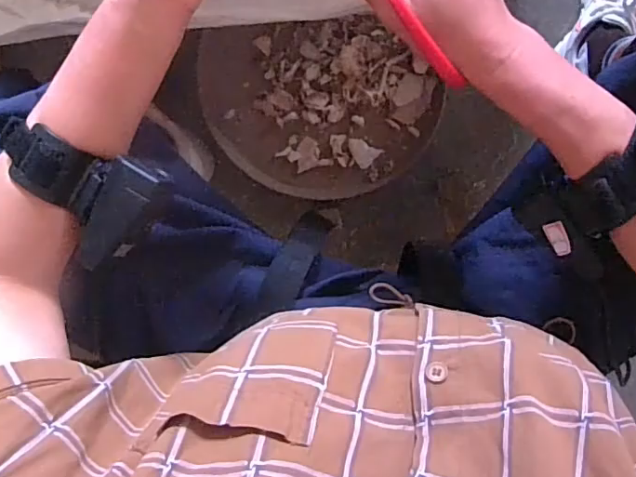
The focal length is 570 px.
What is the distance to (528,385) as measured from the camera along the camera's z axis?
0.840ft

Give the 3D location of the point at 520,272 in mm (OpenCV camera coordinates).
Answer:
(156, 30, 418)

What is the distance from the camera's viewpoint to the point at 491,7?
11.40 inches

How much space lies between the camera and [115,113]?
11.54 inches

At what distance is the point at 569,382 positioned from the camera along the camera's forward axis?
10.02 inches

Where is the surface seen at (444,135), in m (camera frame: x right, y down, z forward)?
(0.164, -0.125, 0.711)

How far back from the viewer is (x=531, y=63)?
0.29m

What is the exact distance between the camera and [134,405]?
0.972ft

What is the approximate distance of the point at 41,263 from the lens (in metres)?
0.30

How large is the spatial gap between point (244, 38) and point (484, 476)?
1.926 feet

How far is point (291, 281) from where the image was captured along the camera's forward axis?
44.6 cm

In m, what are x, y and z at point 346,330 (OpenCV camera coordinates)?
(0.017, 0.050, 0.309)

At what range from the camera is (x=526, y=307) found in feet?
1.38
